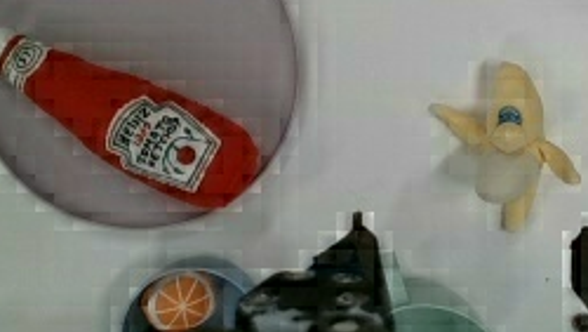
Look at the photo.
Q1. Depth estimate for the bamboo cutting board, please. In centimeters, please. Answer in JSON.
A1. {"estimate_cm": null}

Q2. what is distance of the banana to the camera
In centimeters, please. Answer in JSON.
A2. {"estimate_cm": 55.2}

